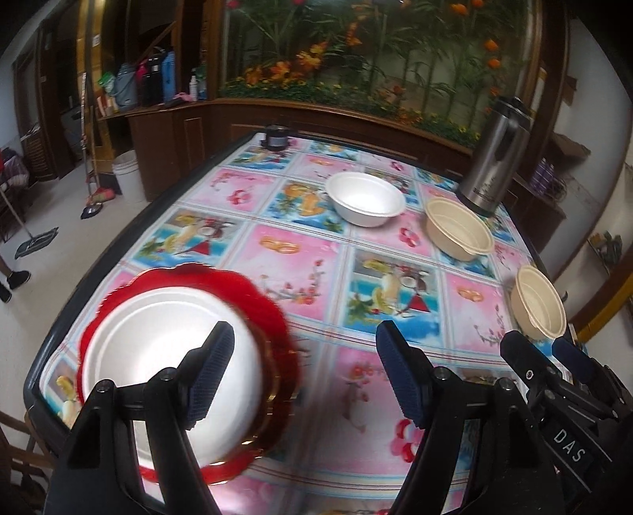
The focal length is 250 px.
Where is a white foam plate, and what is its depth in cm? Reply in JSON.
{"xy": [158, 348], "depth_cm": 18.2}
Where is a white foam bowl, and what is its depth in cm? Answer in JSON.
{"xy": [365, 198], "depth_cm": 41.2}
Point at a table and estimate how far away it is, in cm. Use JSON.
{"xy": [356, 396], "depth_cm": 20.1}
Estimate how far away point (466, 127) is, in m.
1.035
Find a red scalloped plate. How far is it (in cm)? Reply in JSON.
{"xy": [253, 301], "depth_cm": 21.8}
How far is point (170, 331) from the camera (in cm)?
18.9
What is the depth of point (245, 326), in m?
0.177
